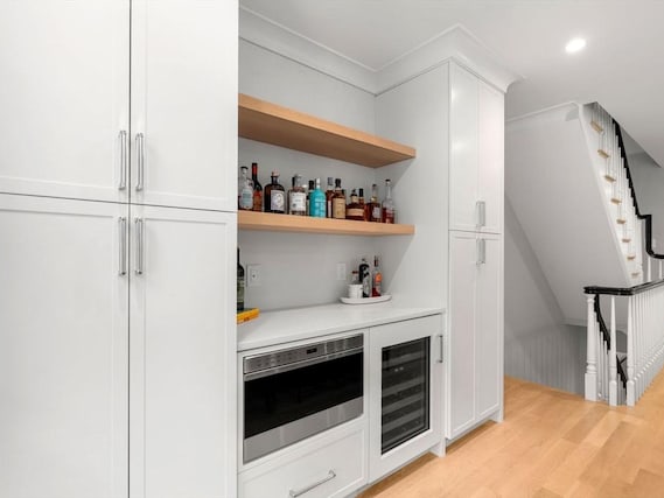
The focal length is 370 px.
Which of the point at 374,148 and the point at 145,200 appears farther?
the point at 374,148

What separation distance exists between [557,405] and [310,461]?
88.6 inches

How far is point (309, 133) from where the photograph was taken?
2008 mm

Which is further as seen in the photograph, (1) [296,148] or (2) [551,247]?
(2) [551,247]

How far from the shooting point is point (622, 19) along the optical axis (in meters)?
1.96

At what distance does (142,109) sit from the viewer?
4.04ft

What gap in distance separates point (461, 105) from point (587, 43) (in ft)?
2.68

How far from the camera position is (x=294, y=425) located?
1.60 metres

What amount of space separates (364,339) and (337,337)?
0.57ft

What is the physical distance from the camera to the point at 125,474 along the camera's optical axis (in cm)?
119

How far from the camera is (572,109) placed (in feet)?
10.0

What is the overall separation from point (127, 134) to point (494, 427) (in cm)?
274

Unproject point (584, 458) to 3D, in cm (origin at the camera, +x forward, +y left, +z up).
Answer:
(212, -148, -123)

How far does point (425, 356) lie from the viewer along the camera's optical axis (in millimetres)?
2186

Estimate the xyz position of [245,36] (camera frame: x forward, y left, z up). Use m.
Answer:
(2.04, 0.47, 1.16)

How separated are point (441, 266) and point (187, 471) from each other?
5.38 ft

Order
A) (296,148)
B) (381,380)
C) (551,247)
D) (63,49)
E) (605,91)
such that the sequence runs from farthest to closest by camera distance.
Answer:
(551,247), (605,91), (296,148), (381,380), (63,49)

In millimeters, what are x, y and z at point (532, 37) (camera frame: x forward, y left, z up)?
(2131, -1176, 1235)

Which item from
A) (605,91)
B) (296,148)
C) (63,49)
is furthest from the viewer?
(605,91)

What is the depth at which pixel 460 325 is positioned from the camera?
2290 mm

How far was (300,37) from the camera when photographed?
86.9 inches

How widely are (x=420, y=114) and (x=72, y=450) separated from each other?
2.33m

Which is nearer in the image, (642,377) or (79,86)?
(79,86)
